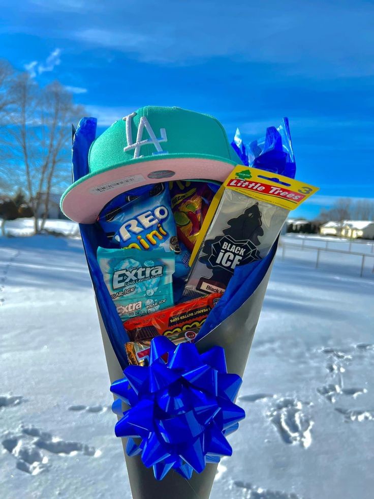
**Question:** What size is the little trees air freshener package seen at [241, 226] along its longest edge? Use a full sentence.
**Answer:** From one end to the other, the little trees air freshener package seen at [241, 226] is roughly 0.189 m.

**Question:** Next, the distance between the little trees air freshener package seen at [241, 226] and the blue gift bow seen at [178, 407]. Use a full sentence.
**Answer:** Measured in 3D, the distance from the little trees air freshener package seen at [241, 226] to the blue gift bow seen at [178, 407] is 0.227 m.

**Question:** Would a 0.04 m slot accommodate the little trees air freshener package seen at [241, 226] widthwise? Reply YES or NO.
**Answer:** NO

**Question:** i wonder if the oreo mini pouch seen at [144, 223] is wider than 0.3 m
Reply YES or NO.
**Answer:** NO

